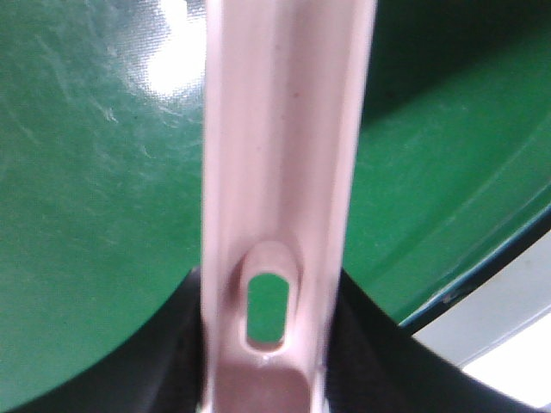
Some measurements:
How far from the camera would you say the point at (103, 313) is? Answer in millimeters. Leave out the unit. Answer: 263
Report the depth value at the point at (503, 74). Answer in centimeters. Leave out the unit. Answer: 15.5
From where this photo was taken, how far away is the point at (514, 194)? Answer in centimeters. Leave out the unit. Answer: 18.7
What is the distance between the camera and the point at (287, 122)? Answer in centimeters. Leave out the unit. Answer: 10.7
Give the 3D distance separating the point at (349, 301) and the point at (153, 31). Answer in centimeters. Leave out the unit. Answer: 12.0
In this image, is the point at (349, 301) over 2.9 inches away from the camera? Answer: Yes
